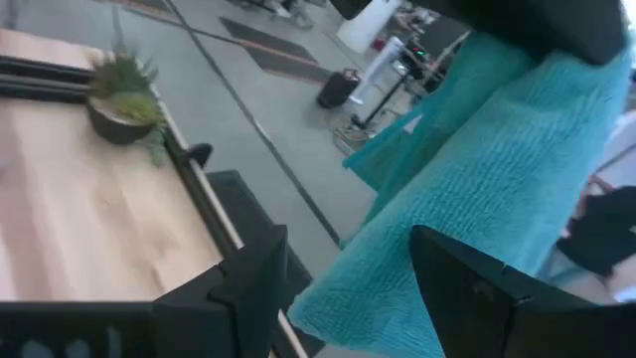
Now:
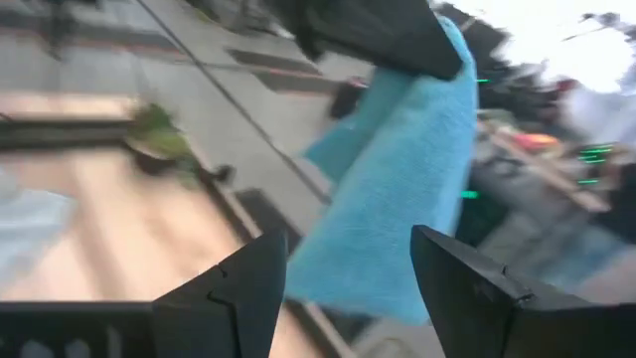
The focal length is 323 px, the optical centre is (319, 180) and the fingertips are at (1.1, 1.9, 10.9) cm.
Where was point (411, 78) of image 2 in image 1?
[534, 60]
